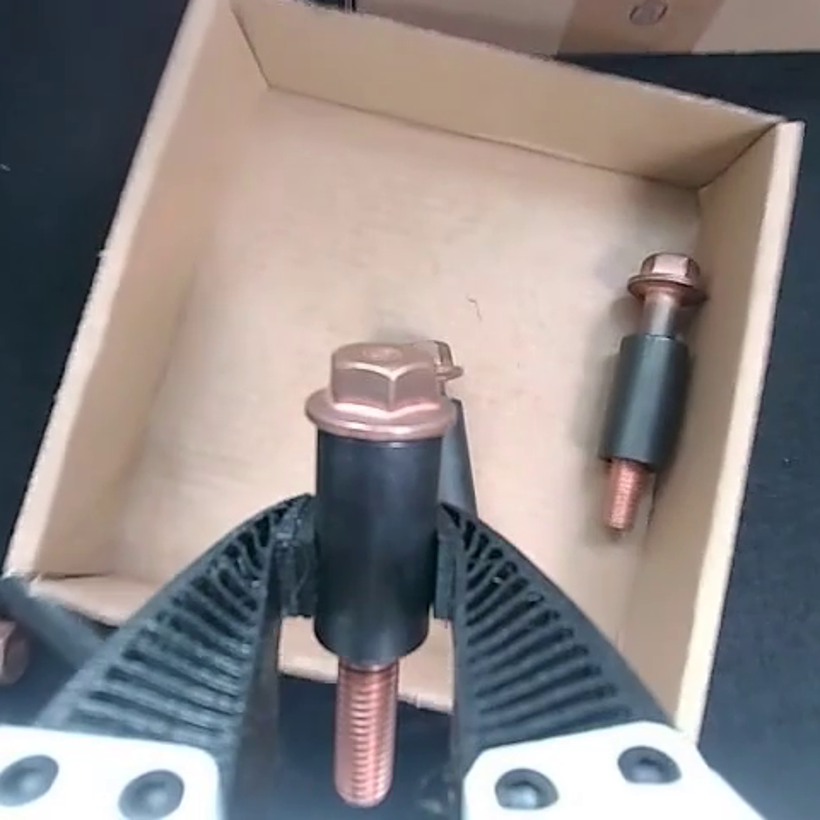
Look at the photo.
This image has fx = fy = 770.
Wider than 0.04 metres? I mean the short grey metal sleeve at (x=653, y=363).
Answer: no
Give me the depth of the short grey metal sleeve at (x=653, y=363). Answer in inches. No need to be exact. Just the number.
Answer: 8
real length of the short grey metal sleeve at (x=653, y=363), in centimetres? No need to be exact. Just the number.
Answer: 3
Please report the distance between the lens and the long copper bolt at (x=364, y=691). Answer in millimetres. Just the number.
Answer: 127
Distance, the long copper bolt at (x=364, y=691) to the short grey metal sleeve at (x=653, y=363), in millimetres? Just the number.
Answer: 118
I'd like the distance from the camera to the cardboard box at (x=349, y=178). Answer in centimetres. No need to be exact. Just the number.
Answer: 23
